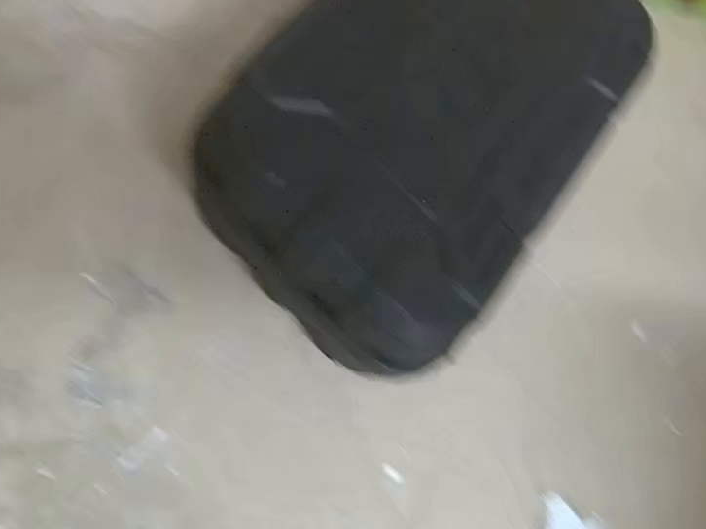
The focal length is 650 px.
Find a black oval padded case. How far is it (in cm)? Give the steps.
Position in the image: (420, 124)
Opposite edges: (303, 8), (539, 227)
Apparent span = √((539 − 303)² + (227 − 8)²) = 322 px
Physical span ≈ 13.1 cm
Distance = focal length × physical span / apparent span = 650 × 13.1 / 322 = 26.4 cm
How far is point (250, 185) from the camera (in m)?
0.24
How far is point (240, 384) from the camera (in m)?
0.28
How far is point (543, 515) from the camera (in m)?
0.30
